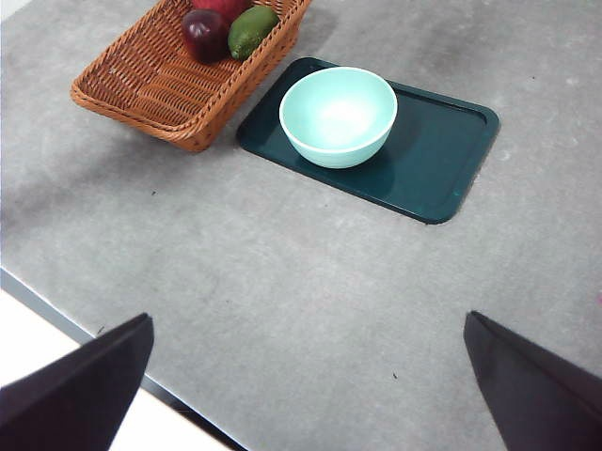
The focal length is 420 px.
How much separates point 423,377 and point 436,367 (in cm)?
1.4

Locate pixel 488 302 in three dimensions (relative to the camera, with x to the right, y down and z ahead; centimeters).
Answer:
(15.7, 6.8, 37.3)

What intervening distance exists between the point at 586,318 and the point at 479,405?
0.120 metres

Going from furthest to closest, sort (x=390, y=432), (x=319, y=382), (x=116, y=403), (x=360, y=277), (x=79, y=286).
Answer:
(x=79, y=286), (x=360, y=277), (x=319, y=382), (x=390, y=432), (x=116, y=403)

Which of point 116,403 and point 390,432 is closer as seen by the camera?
point 116,403

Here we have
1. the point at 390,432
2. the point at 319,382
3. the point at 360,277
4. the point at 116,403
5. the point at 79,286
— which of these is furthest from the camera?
the point at 79,286

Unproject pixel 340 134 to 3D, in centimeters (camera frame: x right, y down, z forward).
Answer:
(3.6, -10.2, 48.2)

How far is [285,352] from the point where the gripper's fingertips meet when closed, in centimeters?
26.3

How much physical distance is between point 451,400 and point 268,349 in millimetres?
156

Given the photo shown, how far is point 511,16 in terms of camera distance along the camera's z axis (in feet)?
1.839

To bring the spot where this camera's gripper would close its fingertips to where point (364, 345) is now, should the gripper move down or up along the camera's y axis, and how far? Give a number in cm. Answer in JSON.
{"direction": "down", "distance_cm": 7.5}

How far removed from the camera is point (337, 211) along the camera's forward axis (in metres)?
0.440

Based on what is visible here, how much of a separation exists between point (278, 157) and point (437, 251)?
204mm

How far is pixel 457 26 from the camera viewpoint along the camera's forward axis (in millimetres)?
563

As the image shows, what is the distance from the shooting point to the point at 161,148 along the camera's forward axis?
1.689 ft

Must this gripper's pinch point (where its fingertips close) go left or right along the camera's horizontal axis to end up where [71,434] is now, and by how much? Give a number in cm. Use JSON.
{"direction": "left", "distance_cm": 5.0}

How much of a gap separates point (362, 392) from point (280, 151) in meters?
0.273

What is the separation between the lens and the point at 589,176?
42.4cm

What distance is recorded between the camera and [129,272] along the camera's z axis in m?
0.432

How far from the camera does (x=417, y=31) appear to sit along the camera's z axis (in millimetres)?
568

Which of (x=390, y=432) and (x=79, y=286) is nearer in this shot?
(x=390, y=432)

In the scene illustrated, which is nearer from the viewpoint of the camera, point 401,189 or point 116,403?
point 116,403

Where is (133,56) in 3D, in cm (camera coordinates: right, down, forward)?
(-22.3, -21.3, 54.2)

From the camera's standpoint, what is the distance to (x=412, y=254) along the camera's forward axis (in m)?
0.405

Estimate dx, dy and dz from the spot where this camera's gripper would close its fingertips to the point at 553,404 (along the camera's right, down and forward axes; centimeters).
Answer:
(4.8, 0.6, -3.9)

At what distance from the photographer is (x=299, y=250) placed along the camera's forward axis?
16.61 inches

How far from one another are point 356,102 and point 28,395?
44.3 centimetres
